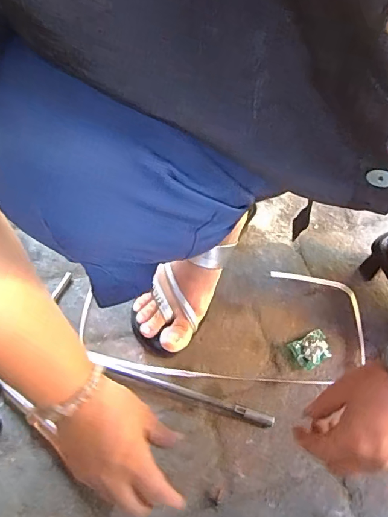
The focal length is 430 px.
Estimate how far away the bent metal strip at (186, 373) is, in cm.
54.5
